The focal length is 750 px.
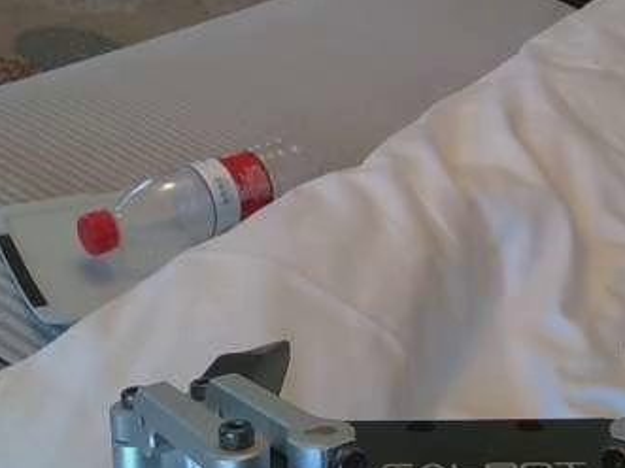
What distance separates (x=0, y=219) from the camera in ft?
1.96

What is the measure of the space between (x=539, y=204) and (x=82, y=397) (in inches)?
11.32

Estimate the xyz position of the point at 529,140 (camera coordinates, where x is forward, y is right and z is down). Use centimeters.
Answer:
(52.9, 15.9, -6.8)

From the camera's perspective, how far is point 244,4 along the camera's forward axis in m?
2.16

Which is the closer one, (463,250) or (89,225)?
(463,250)

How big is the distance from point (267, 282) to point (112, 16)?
1743mm

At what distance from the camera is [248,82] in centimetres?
88.4

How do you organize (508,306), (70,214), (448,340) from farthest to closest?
(70,214)
(508,306)
(448,340)

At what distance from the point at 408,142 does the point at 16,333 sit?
0.942ft

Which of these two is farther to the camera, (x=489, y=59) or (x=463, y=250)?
(x=489, y=59)

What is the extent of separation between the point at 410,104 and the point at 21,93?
17.21 inches

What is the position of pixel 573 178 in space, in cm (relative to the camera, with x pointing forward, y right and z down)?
(49.9, 18.0, -3.8)

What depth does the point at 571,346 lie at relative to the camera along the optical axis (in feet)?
1.23

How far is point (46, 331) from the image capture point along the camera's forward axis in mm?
532

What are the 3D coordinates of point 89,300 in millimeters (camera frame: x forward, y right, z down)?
(553, -153, 46)

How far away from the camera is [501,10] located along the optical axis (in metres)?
1.33

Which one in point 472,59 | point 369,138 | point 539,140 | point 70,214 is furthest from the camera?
point 472,59

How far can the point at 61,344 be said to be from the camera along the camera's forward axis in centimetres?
29.6

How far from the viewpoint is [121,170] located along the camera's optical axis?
2.291 feet

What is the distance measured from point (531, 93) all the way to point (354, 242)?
1.042 feet

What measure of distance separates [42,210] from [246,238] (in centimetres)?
30.7

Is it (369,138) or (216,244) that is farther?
(369,138)

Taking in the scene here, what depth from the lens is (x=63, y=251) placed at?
58.3 centimetres
